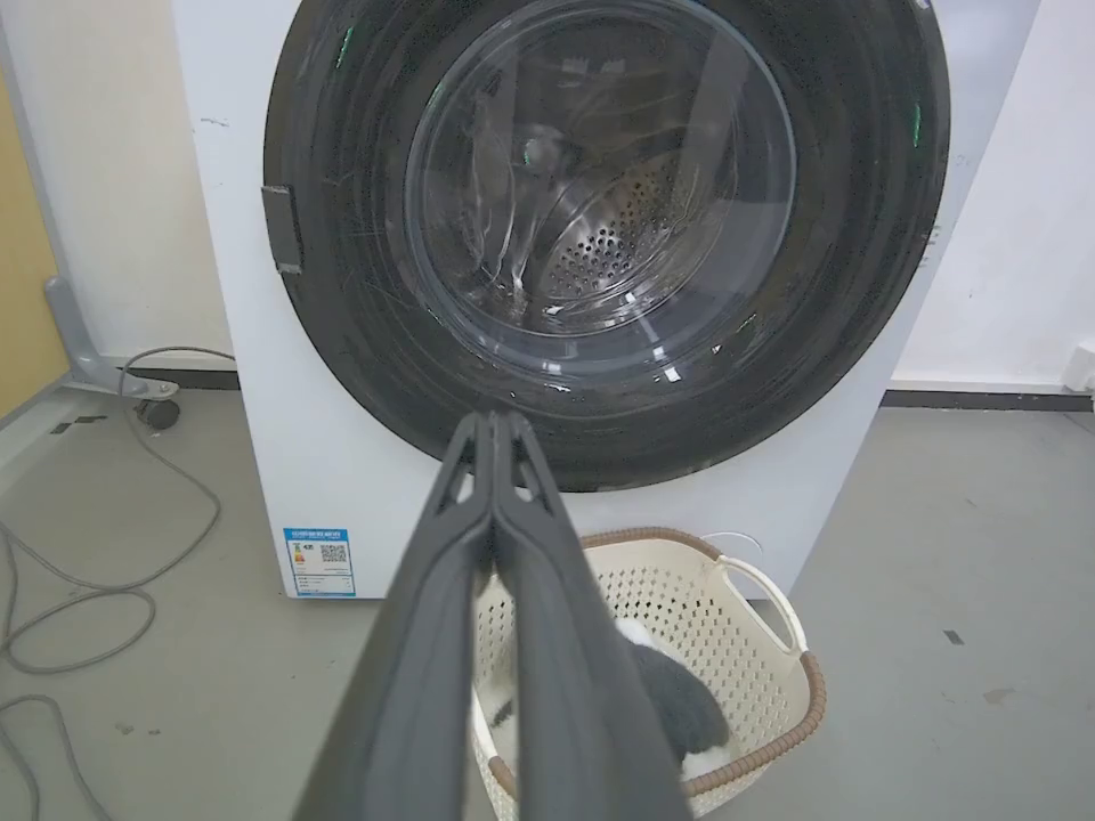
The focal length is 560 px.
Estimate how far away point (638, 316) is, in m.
0.526
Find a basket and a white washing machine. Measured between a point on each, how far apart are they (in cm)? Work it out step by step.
Basket: at (660, 568), depth ≈ 61.7 cm
White washing machine: at (574, 212), depth ≈ 48.4 cm
Difference in the image plane ≈ 36.7 cm
Depth difference = 61.7 - 48.4 = 13.3 cm
Total distance = √(difference in the image plane² + depth difference²) = √(36.7² + 13.3²) = 39.0 cm
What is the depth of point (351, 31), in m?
0.350
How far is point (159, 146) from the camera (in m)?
0.893
